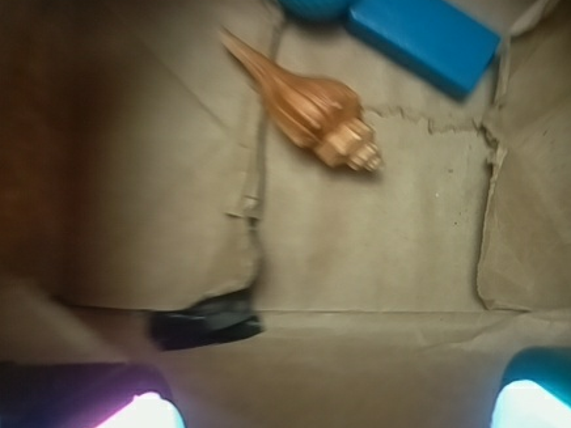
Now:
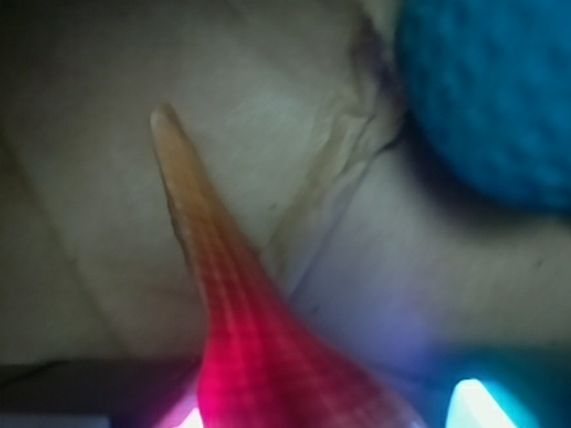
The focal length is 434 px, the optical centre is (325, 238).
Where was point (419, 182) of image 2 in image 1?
[300, 34]
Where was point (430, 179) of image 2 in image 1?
[304, 32]
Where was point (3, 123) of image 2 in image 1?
[160, 57]
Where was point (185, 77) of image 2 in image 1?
[213, 24]
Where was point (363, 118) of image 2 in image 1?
[272, 18]
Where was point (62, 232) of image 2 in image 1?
[189, 86]
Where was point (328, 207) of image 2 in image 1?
[271, 51]
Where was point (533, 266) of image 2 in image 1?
[354, 51]
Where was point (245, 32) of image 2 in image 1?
[227, 4]
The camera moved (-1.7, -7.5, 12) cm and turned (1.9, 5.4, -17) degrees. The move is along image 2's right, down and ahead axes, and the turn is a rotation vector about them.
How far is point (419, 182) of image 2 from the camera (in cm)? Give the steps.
In image 1: (300, 34)
Lens distortion: small
Without the rotation = (300, 34) rotated by (-1.9, -5.4, 17) degrees = (318, 46)
Disparity in y = 46 - 182 = -136 px
Pixels from centre = 46 - 238 = -192 px
Depth = (focal length * move down - pixels from centre * move ahead) / disparity = (434 * (-7.5) - (-192) * 12) / (-136) = (-3255 - (-2304)) / (-136) = -951 / (-136) = 7.0 cm
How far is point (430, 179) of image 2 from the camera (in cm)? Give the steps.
In image 1: (304, 32)
Lens distortion: small
Without the rotation = (304, 32) rotated by (-1.9, -5.4, 17) degrees = (322, 46)
Disparity in y = 46 - 179 = -133 px
Pixels from centre = 46 - 238 = -192 px
Depth = (focal length * move down - pixels from centre * move ahead) / disparity = (434 * (-7.5) - (-192) * 12) / (-133) = (-3255 - (-2304)) / (-133) = -951 / (-133) = 7.2 cm
